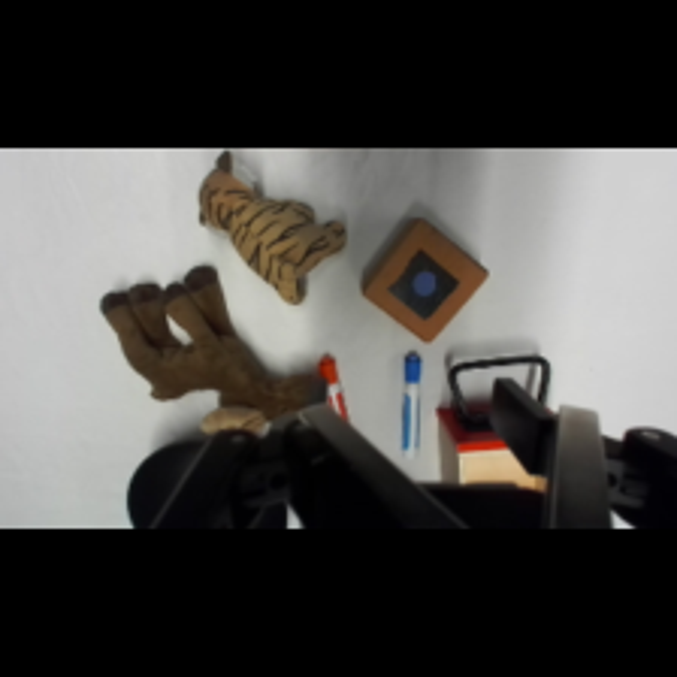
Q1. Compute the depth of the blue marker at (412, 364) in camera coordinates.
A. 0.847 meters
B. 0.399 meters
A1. B

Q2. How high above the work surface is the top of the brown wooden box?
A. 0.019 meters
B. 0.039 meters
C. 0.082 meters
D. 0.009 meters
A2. B

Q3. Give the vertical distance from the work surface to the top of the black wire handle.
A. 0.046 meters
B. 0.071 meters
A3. A

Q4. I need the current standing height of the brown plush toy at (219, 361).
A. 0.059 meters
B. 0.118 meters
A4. A

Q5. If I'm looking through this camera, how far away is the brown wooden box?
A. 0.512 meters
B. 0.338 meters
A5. B

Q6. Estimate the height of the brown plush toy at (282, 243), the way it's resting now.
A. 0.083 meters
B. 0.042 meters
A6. A

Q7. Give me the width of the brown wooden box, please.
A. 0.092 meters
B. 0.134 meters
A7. A

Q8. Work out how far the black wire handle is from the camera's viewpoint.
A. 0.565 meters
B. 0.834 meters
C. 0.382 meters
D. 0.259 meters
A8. C

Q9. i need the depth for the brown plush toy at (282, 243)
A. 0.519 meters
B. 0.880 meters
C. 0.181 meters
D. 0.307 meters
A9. D

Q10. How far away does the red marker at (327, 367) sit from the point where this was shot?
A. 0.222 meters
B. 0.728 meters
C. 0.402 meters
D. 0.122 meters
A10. C

